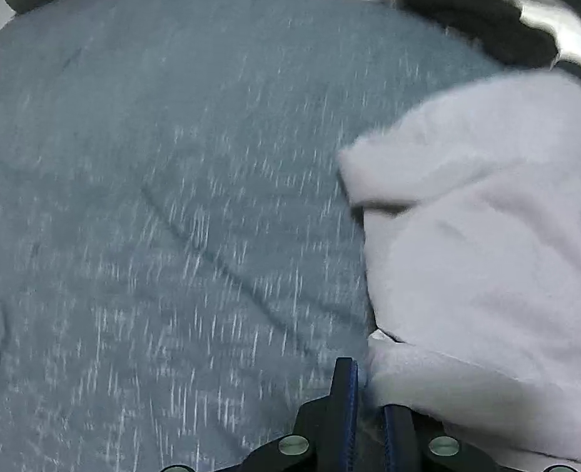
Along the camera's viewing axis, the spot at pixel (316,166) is 23.4 centimetres out.
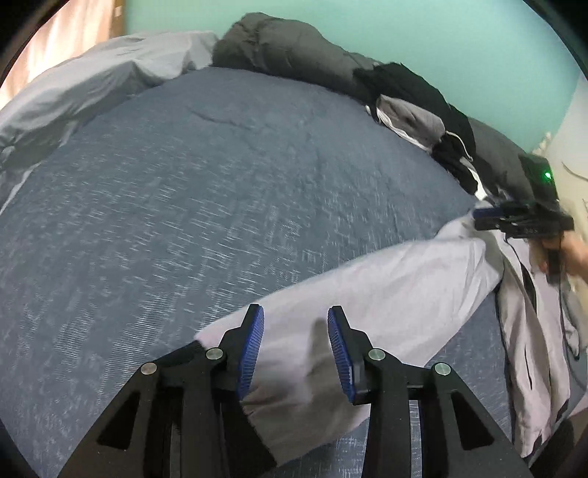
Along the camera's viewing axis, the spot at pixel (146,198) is 19.9 centimetres out.
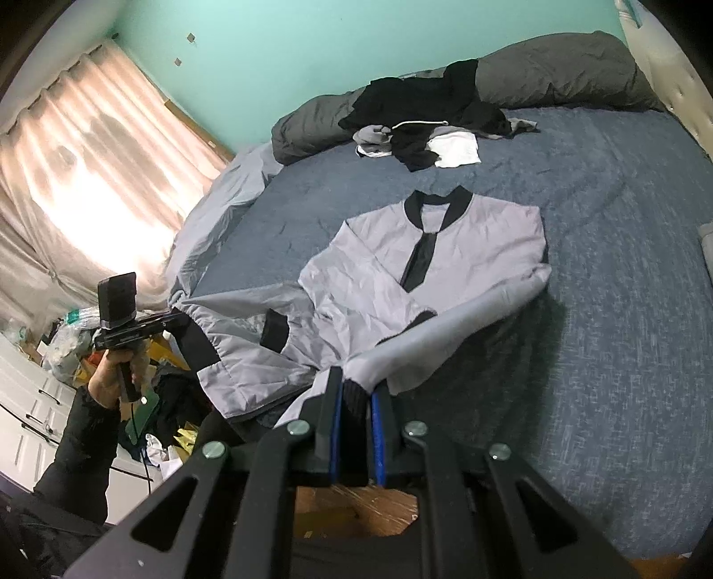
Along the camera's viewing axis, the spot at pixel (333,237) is 79.6 centimetres out.
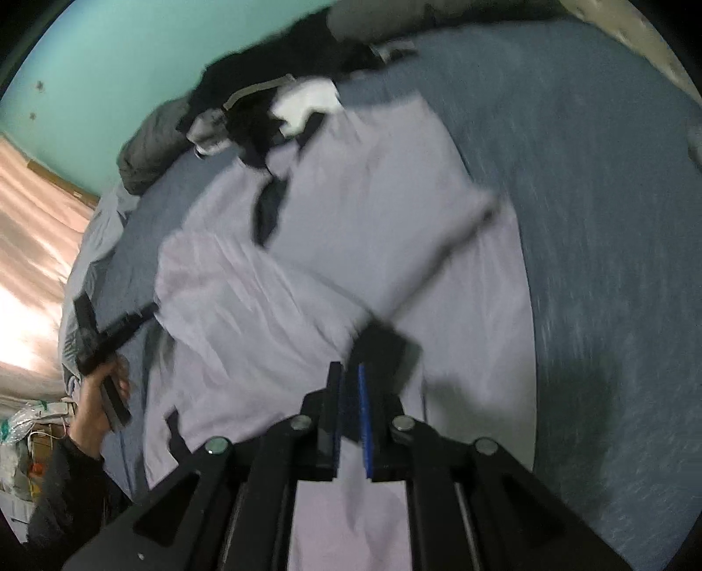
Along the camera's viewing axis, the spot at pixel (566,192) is 19.3 centimetres out.
